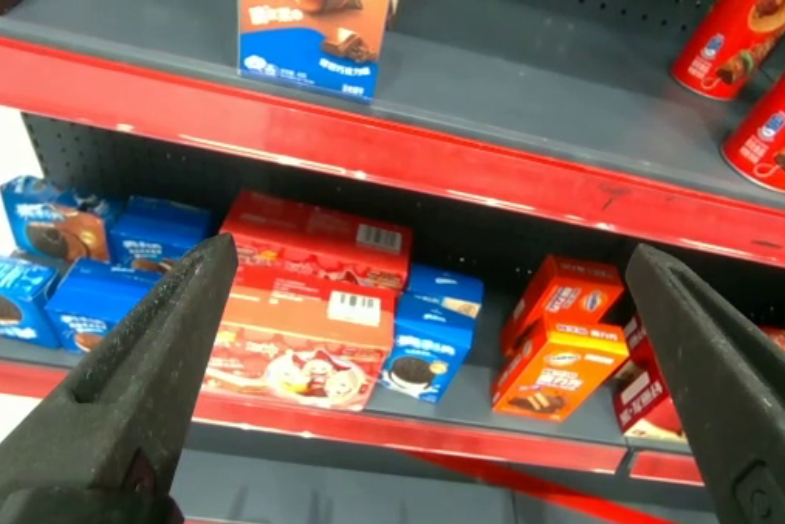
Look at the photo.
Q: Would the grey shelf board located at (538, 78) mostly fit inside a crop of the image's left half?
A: No.
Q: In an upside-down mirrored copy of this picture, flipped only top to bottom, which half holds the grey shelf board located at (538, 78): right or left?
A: Right.
